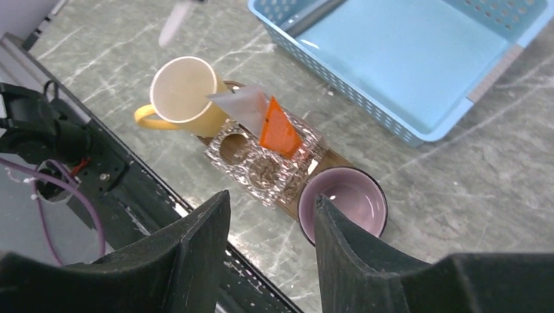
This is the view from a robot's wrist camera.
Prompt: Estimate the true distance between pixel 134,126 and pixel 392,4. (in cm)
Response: 43.7 cm

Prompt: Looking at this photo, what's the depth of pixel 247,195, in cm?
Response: 46.4 cm

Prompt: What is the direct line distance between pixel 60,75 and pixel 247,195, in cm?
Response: 41.7 cm

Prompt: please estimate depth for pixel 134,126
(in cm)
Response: 52.8 cm

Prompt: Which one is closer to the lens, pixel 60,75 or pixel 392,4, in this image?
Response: Pixel 392,4

